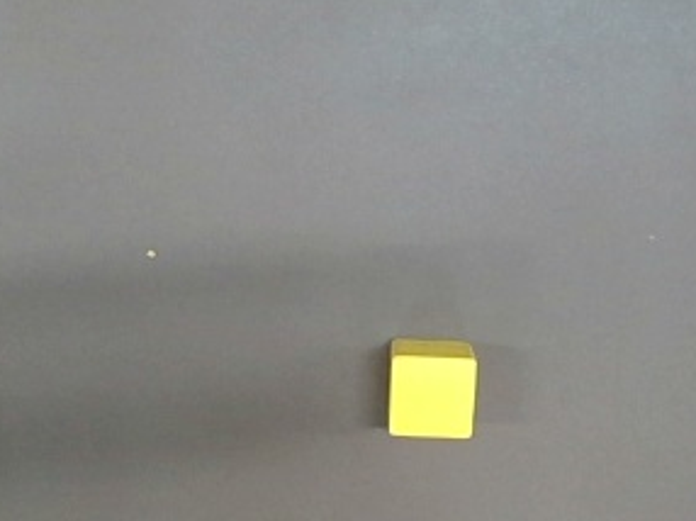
The surface at (x=646, y=381) from the block at (x=431, y=390), distance?
14 cm
Find the depth of the block at (x=431, y=390).
54 cm
Give the depth of the surface at (x=366, y=303) relative to the camera.
59 cm
What's the range from the camera to the surface at (x=144, y=49)?
57 cm
From this vantage point, how far off is the surface at (x=105, y=130)?
58 cm
What is the distance between the camera and the surface at (x=646, y=381)?
59 cm
Guess how far the surface at (x=281, y=174) is from the lens.
58 cm
Tell me how far into the scene the surface at (x=8, y=227) sits, measured from the camera.
59 cm
